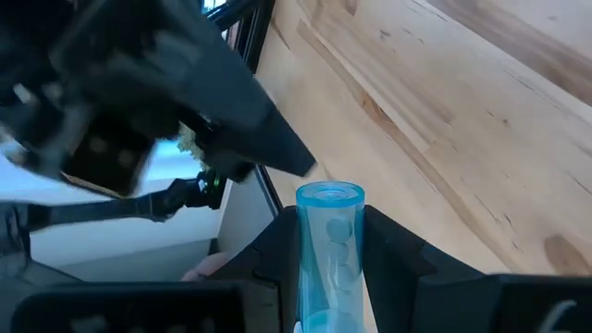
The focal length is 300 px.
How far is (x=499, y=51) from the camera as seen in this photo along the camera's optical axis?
7.36 inches

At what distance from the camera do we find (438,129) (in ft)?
0.74

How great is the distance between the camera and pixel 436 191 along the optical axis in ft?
0.76

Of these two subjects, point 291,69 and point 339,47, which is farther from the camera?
point 291,69

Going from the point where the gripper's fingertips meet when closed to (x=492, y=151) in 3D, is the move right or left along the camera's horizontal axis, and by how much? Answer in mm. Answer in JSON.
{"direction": "right", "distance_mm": 113}

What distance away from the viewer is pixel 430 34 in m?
0.23

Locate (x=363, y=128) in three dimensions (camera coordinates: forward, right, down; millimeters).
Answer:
(297, 60, -38)

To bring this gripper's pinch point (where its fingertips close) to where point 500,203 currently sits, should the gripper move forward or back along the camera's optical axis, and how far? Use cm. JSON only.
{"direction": "forward", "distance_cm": 8.3}

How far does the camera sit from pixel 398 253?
0.226 feet

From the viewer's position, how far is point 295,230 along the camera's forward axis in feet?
0.28

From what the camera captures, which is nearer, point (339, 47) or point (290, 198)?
point (339, 47)

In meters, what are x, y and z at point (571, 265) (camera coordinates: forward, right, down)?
(0.163, 0.147, 0.054)

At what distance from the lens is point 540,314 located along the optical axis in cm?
3.6

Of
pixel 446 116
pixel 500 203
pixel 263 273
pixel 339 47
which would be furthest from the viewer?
pixel 339 47

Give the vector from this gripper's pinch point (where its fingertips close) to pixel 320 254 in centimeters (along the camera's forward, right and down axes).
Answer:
(-1.2, -0.5, 1.0)

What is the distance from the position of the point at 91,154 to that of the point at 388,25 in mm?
243

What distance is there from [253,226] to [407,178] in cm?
38.0

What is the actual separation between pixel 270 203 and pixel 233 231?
23.5 centimetres

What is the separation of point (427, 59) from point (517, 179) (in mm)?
109

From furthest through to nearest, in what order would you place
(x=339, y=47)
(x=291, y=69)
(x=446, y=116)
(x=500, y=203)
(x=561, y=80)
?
(x=291, y=69) > (x=339, y=47) > (x=446, y=116) > (x=500, y=203) > (x=561, y=80)

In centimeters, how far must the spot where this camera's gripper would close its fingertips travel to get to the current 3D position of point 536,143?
14.5

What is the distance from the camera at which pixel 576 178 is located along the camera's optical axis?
0.16 meters

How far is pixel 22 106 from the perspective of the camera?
0.397 ft

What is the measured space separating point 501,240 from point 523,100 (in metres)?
0.09

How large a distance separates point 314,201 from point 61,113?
116 millimetres

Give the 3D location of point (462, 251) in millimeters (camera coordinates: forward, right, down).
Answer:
(216, 116, 61)
